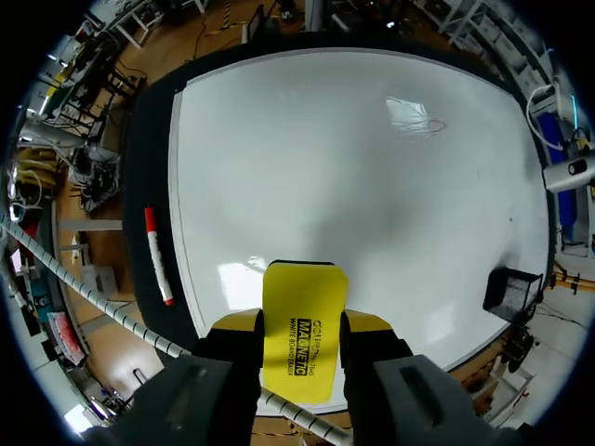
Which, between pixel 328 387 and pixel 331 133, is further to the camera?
pixel 331 133

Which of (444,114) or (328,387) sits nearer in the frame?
(328,387)

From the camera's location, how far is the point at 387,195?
0.215m

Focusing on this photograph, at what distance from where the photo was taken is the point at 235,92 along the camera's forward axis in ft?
0.717

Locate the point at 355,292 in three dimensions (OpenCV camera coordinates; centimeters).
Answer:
(6.3, 7.6, 21.7)

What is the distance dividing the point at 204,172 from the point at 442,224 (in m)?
0.320

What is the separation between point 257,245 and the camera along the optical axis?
21.9cm

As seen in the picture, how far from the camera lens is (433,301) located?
21.4 centimetres

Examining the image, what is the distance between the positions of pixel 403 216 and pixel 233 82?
302 millimetres

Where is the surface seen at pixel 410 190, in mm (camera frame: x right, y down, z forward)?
(134, -45, 214)

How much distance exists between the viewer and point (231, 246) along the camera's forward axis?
0.220 meters

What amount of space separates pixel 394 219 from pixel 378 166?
0.217 feet

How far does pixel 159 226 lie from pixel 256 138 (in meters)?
0.182

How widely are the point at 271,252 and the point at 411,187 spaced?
0.615 ft

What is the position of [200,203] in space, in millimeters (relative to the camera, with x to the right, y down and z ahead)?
(-127, -29, 220)

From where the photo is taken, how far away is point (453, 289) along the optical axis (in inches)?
8.39

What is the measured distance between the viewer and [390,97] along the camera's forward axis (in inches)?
8.38

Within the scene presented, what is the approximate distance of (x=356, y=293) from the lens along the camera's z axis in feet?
0.710

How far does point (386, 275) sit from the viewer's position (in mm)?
215

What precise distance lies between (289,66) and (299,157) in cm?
15.7

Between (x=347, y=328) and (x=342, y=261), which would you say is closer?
(x=347, y=328)
